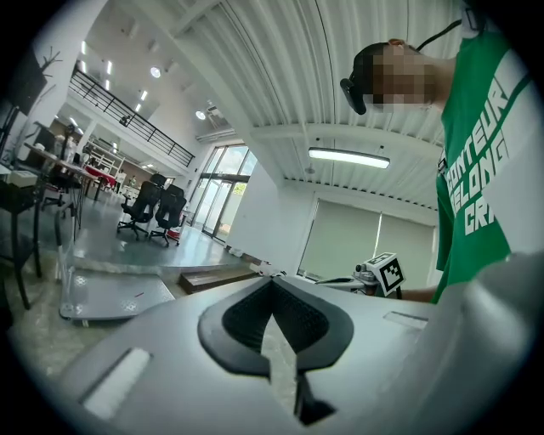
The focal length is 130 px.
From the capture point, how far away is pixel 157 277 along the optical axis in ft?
3.92

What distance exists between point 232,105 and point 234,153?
4.51 metres

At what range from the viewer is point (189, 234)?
3.80 metres

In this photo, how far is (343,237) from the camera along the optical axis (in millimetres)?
2996

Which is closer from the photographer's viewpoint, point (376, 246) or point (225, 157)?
point (376, 246)

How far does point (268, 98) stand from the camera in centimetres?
141.9

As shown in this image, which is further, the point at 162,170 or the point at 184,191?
the point at 162,170

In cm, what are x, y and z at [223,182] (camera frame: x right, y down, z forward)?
(-209.0, -140.3, 537.5)

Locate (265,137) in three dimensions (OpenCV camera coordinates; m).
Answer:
(-0.102, -1.308, 1.995)

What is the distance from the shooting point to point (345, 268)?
9.163ft

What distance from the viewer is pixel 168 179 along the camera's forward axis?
22.320 ft

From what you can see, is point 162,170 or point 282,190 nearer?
point 282,190

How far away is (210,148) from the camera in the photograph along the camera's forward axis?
619.5 cm

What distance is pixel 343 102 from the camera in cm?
112.6

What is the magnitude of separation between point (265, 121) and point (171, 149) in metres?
6.36

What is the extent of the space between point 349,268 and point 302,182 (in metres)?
2.60

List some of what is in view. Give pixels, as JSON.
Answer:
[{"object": "low grey platform", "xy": [111, 294]}]

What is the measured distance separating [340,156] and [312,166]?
0.66 meters
